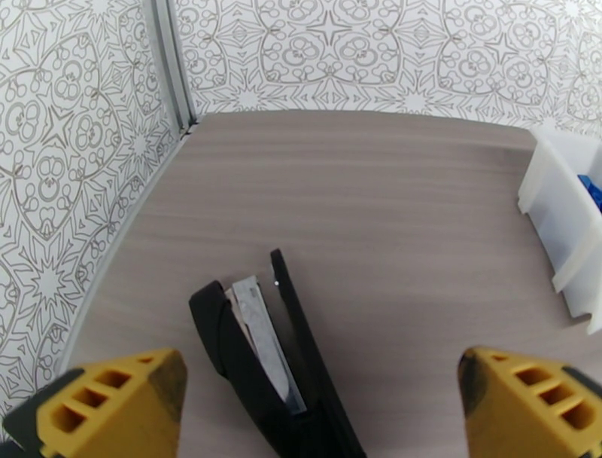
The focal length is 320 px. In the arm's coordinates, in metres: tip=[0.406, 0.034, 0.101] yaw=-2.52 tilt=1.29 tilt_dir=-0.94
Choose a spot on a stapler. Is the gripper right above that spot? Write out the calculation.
Stapler: pixel (262, 361)
Going straight down, the gripper lands at: (324, 410)
Gap right in the picture ~ -0.033 m
Gap up in the picture ~ 0.029 m
Picture right, in the arm's axes = (cos(yaw), sin(yaw)) = (cos(-2.52), sin(-2.52)) = (-0.813, -0.582)
Picture up, in the arm's axes = (-sin(yaw), cos(yaw)) = (0.582, -0.813)
Move = gap right * picture right + gap up * picture up = -0.033 * (-0.813, -0.582) + 0.029 * (0.582, -0.813) = (0.044, -0.004) m
Target = tip + move = (0.406, 0.034) + (0.044, -0.004) = (0.450, 0.030) m
Length of the move = sqrt(0.044**2 + (-0.004)**2) = 0.044 m
Lined up (within 0.02 m)? 0.044 >= 0.02, so no
